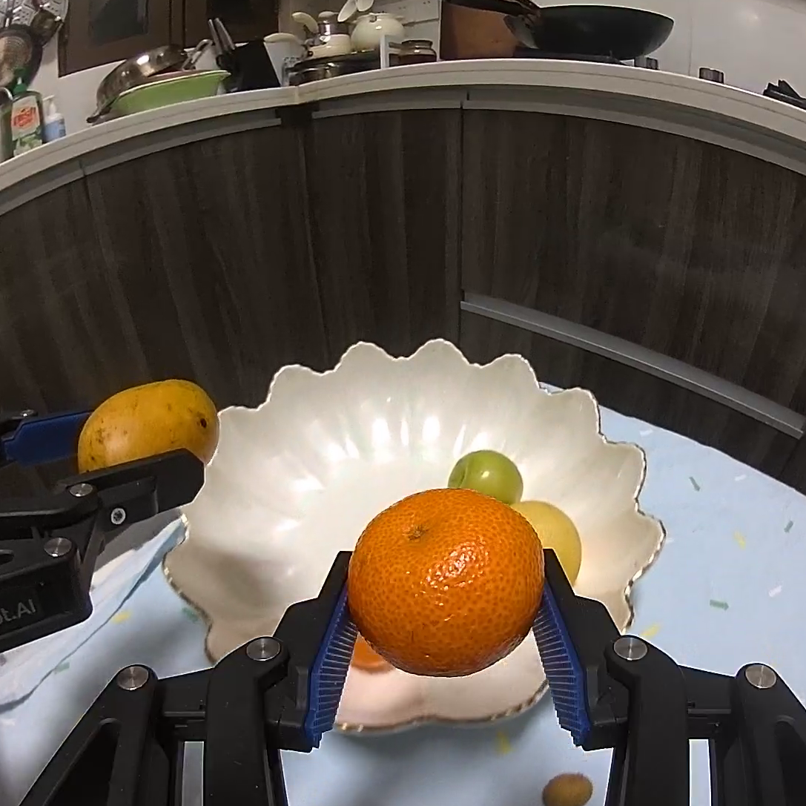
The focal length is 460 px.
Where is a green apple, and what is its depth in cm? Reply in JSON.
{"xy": [484, 471], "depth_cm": 28.0}
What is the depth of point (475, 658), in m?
0.086
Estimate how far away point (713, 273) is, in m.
0.481
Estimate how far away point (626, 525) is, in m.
0.247
